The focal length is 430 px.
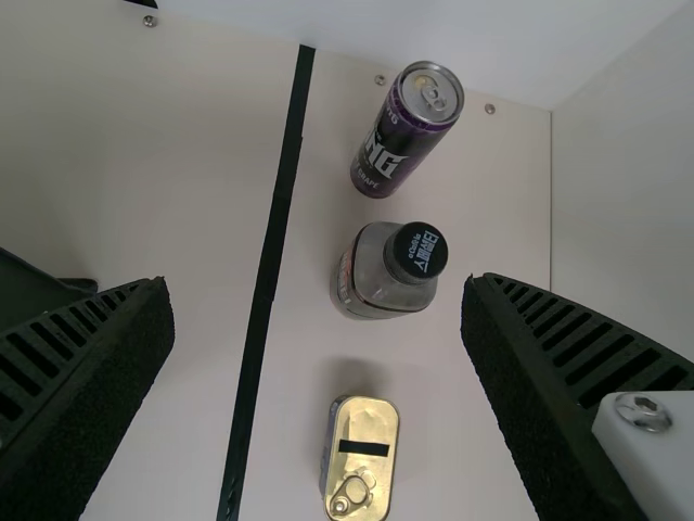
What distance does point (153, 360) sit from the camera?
10.4 cm

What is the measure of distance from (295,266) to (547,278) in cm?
28.5

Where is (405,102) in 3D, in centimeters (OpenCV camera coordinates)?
(4.3, -11.7, 31.6)

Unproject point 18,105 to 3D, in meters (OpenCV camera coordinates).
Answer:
(-0.312, -0.146, 0.400)

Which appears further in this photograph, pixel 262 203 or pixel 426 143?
pixel 262 203

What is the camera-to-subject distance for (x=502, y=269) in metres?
0.473

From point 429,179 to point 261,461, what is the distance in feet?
1.092

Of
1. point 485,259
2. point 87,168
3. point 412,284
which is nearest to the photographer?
point 412,284

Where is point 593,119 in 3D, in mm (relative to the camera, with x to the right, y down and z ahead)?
(270, -154, 464)

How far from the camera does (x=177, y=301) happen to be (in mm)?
391

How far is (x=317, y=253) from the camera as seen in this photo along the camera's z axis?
0.430 m

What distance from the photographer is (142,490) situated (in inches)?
13.80

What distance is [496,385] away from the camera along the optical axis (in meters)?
0.093

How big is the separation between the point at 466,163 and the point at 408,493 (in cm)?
35.4

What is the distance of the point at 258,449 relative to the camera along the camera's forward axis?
1.237ft

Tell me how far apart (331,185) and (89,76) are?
26.4cm

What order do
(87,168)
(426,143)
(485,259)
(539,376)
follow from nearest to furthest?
1. (539,376)
2. (426,143)
3. (87,168)
4. (485,259)

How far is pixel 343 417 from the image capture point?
35.6cm

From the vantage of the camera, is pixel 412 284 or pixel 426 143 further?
pixel 426 143

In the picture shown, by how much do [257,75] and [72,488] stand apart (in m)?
0.461

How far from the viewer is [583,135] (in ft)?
1.560

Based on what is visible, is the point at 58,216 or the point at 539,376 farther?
the point at 58,216

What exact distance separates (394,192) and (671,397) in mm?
402
